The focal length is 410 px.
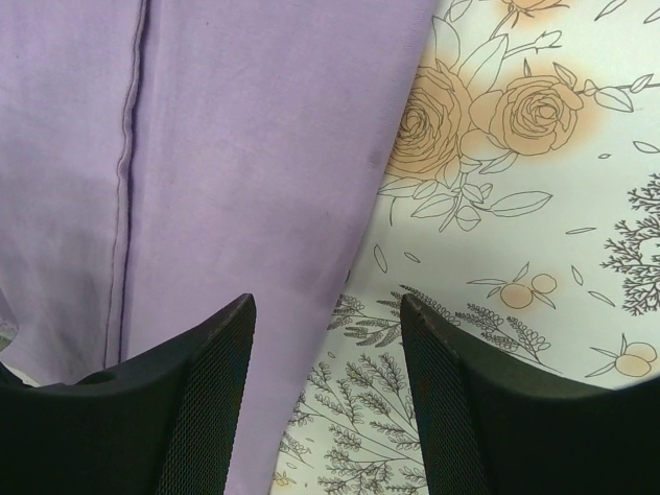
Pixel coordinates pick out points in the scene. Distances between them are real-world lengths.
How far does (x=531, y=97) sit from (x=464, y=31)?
3.2cm

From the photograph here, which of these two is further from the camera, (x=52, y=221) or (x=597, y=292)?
(x=52, y=221)

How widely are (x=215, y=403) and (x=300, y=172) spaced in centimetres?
10.6

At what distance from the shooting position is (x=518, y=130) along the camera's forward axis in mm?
141

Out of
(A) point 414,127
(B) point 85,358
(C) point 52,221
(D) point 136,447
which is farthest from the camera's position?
(B) point 85,358

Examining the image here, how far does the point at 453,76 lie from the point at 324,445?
192mm

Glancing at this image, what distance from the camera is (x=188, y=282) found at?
0.223 meters

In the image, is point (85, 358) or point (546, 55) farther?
point (85, 358)

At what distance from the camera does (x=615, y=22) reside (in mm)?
122

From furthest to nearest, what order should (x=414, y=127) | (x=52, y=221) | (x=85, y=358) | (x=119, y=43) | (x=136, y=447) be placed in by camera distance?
(x=85, y=358) > (x=52, y=221) > (x=119, y=43) > (x=414, y=127) > (x=136, y=447)

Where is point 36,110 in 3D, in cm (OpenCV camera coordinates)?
(-16.4, -7.7, 22.7)

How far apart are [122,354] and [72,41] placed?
0.185 metres

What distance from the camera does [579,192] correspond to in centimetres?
14.0

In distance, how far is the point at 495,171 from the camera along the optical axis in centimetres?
14.8

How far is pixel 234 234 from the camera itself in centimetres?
20.1

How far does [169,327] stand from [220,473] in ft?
0.494

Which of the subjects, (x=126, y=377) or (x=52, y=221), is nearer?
(x=126, y=377)

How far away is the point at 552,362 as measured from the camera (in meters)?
0.161

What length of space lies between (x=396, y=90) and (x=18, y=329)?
0.325m

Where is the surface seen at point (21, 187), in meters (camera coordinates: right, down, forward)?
(-0.193, -0.037, 0.254)

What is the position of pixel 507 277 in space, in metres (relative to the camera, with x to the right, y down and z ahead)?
(0.068, 0.012, 0.158)

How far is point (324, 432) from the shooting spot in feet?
0.723

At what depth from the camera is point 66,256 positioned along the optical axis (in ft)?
0.844
